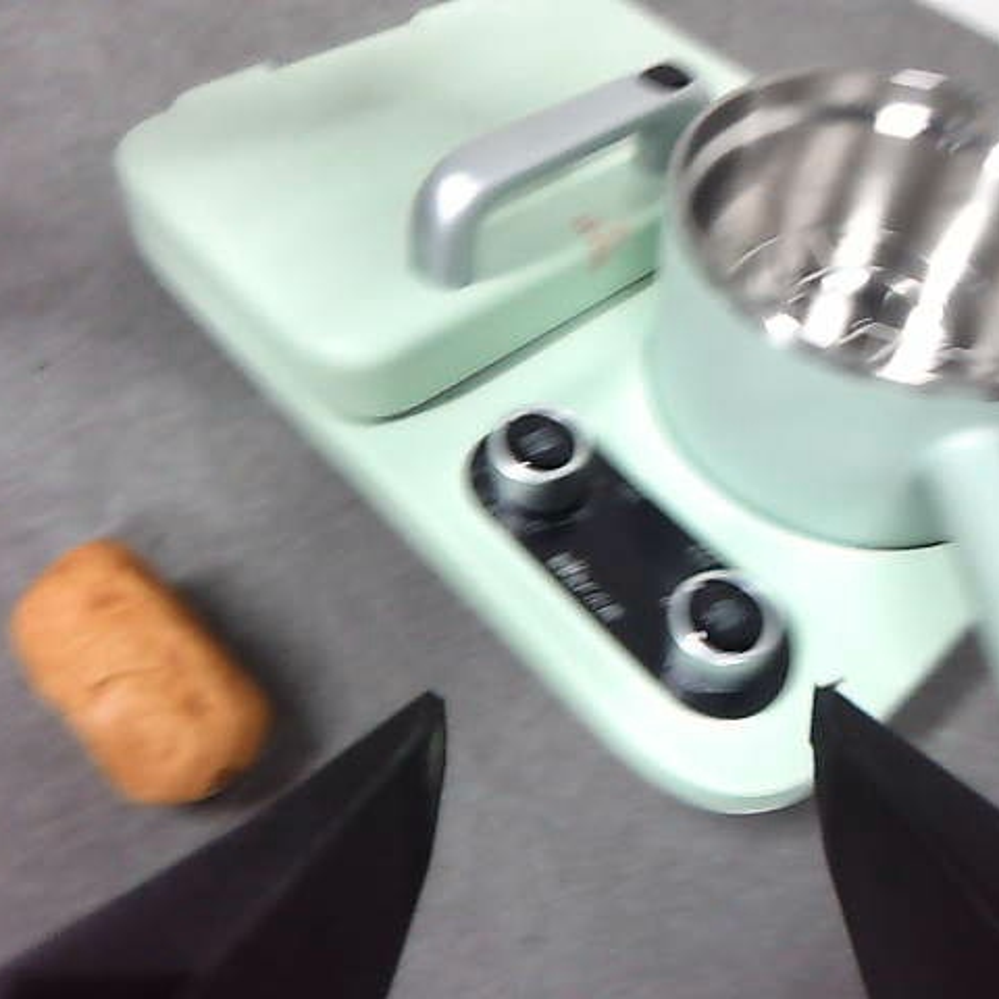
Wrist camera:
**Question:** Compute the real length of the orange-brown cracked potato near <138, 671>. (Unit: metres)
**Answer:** 0.091 m or so.

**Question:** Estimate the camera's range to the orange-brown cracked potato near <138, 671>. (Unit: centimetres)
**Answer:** Roughly 28.5 cm from the viewpoint.

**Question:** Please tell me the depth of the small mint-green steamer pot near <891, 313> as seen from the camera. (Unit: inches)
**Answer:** Looks like 14.2 in.

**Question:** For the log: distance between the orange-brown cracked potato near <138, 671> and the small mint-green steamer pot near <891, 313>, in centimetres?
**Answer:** They're about 28.9 cm apart.

